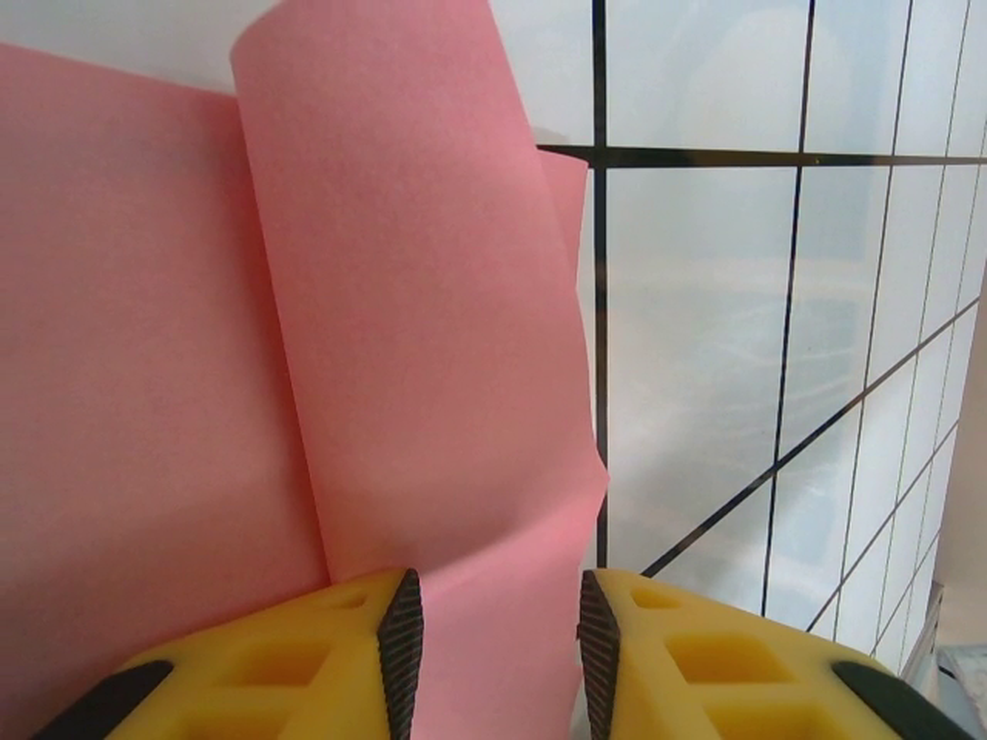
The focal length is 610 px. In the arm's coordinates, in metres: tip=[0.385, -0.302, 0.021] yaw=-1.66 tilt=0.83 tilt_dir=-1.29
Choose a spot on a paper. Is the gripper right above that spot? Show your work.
Paper: pixel (232, 355)
Where the gripper would land: (470, 579)
Offset right in the picture ≈ -0.034 m
Offset up in the picture ≈ 0.040 m
Picture right, in the arm's axes = (cos(yaw), sin(yaw)) = (cos(-1.66), sin(-1.66)) = (-0.089, -0.996)
Picture up, in the arm's axes = (-sin(yaw), cos(yaw)) = (0.996, -0.089)
Move = offset right × picture right + offset up × picture up = -0.034 × (-0.089, -0.996) + 0.040 × (0.996, -0.089) = (0.043, 0.030) m
New position = tip + move = (0.385, -0.302) + (0.043, 0.030) = (0.428, -0.272) m
Distance to move = √(0.043² + 0.030²) = 0.052 m
Lined up (within 0.02 m)? 0.052 ≥ 0.02, so no
